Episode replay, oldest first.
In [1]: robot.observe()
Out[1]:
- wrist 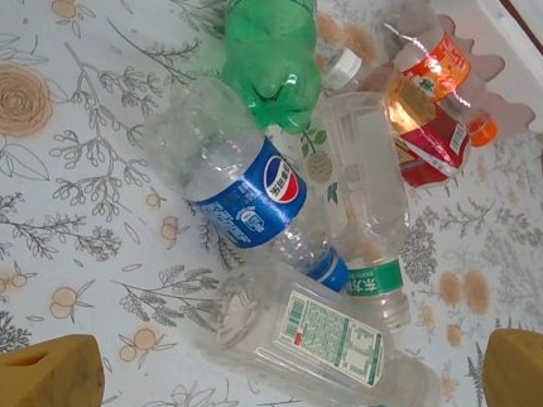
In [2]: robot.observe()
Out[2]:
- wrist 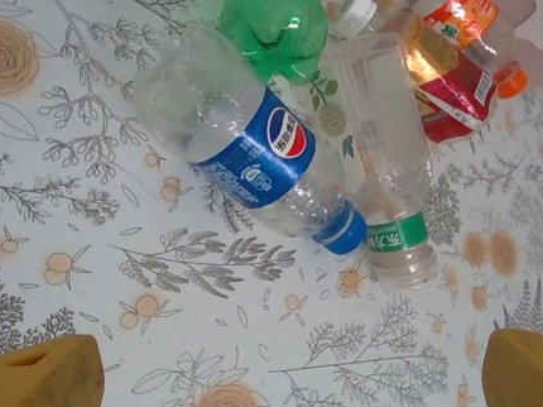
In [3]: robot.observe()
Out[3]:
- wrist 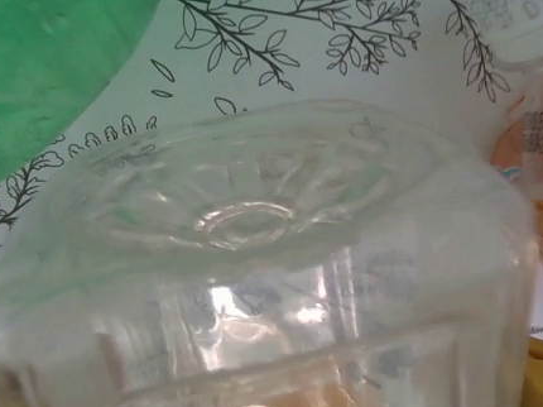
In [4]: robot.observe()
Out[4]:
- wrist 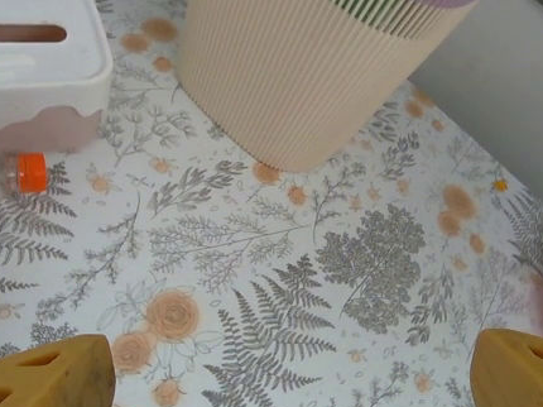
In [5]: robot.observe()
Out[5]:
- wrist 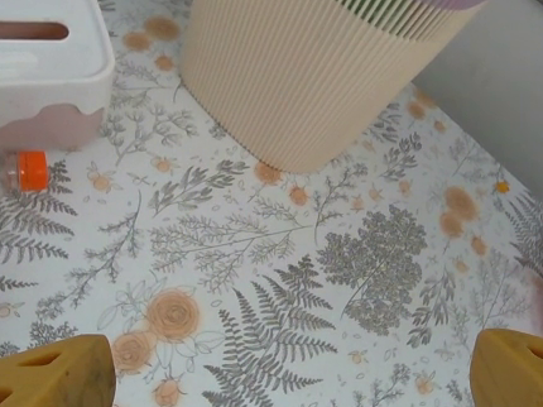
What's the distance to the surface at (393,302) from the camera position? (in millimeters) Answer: 473 millimetres
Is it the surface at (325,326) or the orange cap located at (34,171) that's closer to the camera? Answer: The orange cap located at (34,171)
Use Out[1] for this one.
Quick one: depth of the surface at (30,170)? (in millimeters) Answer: 254 millimetres
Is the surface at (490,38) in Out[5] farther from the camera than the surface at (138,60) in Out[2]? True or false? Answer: True
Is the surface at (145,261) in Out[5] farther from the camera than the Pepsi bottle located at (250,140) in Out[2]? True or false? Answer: True
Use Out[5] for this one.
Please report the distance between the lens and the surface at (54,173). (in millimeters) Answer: 415 millimetres
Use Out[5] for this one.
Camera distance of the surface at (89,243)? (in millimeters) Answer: 395 millimetres
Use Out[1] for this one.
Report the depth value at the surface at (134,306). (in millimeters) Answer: 272 millimetres
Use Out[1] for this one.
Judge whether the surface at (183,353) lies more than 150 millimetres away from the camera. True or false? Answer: True
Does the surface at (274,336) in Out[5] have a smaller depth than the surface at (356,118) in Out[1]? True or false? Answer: False
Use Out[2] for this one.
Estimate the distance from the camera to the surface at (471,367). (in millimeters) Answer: 385 millimetres
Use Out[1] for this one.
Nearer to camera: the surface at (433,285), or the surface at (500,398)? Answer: The surface at (500,398)
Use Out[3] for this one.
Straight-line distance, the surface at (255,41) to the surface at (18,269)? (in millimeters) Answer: 65 millimetres
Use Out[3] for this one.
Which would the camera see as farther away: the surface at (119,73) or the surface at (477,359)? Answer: The surface at (119,73)
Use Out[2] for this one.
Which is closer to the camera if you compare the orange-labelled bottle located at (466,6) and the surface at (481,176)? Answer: The orange-labelled bottle located at (466,6)
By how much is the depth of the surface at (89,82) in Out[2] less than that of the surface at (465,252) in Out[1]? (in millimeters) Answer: 207 millimetres
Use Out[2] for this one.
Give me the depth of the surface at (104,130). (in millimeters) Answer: 260 millimetres
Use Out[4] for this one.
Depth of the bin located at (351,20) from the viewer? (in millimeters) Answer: 347 millimetres
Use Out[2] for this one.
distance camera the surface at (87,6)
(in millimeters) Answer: 265 millimetres
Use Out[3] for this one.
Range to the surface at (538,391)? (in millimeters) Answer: 68 millimetres
